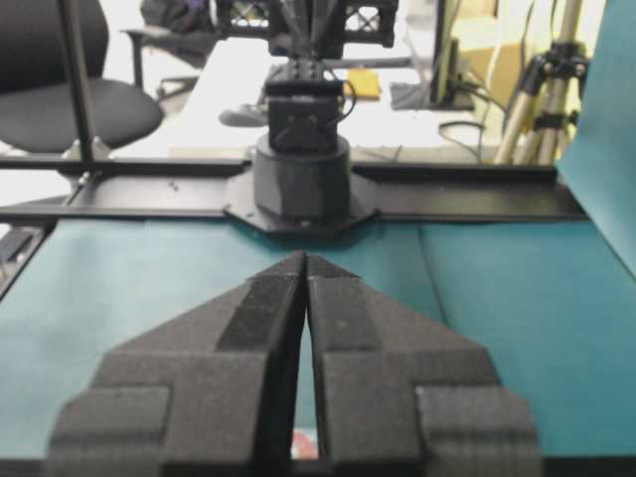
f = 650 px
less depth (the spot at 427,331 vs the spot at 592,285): The spot at 427,331.
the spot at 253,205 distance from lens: 755 millimeters.
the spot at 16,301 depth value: 653 millimeters.
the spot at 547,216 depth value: 807 millimeters.
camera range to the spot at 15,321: 626 millimeters.
